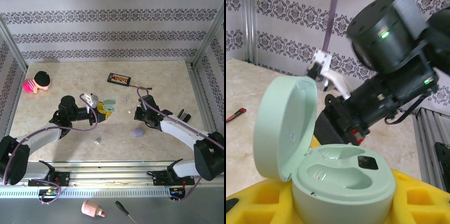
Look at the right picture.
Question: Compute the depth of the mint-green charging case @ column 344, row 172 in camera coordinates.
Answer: 73 mm.

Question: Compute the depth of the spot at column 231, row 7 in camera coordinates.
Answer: 630 mm.

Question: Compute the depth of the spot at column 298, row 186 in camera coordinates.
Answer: 61 mm.

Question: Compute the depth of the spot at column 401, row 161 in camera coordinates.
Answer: 432 mm.

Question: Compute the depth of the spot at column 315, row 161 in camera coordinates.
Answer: 76 mm.

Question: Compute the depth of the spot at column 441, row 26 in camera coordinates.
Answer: 186 mm.

